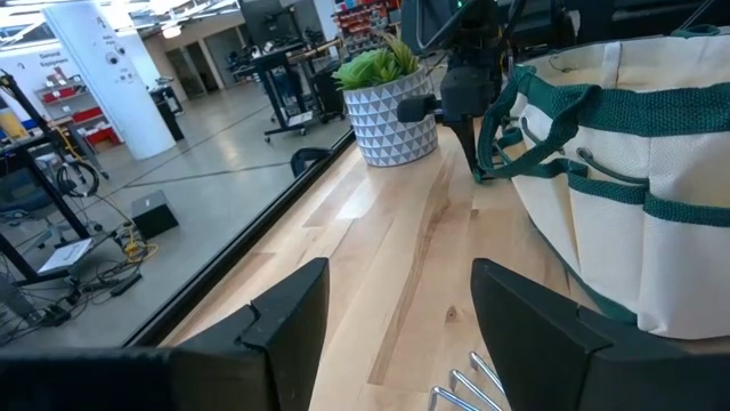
Do you know how far the fingertips are from the bag at <611, 112> in m?
0.136 m
